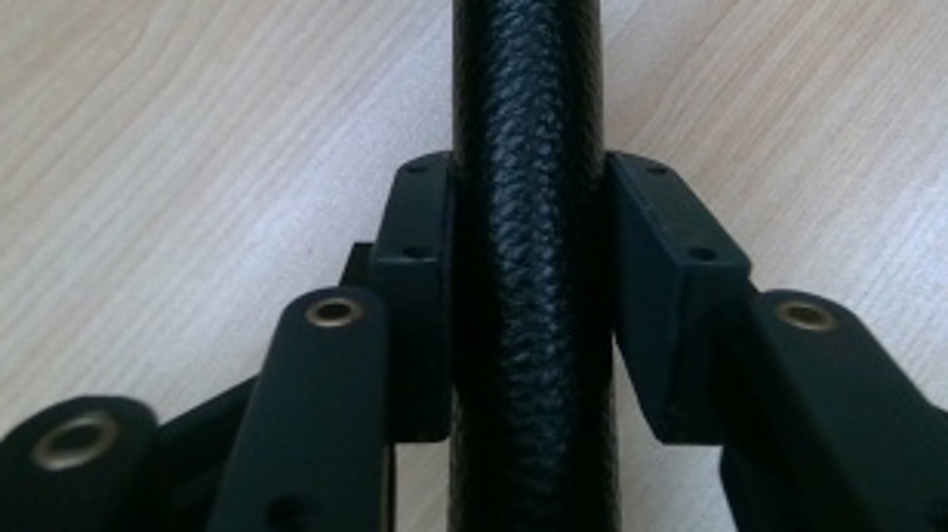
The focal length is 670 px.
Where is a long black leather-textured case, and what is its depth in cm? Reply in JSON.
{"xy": [530, 29], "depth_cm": 10.3}
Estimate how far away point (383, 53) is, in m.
0.20
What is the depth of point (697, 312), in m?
0.08
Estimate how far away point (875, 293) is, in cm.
16.0
